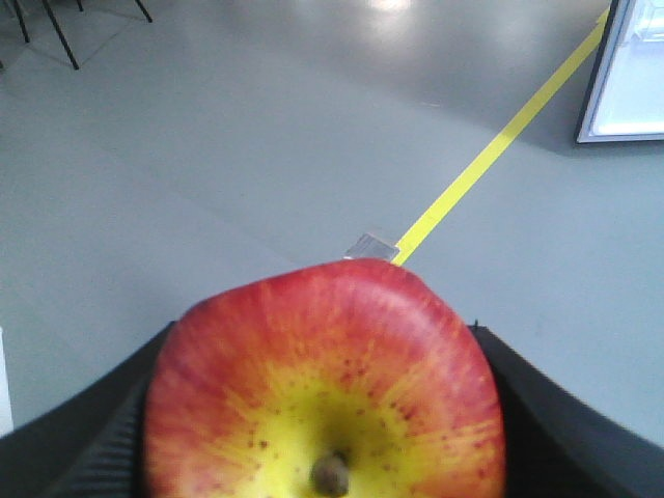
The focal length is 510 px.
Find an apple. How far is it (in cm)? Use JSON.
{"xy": [328, 379], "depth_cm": 9.0}
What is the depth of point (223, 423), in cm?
8.5
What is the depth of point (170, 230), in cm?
159.2
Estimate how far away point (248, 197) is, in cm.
165.4
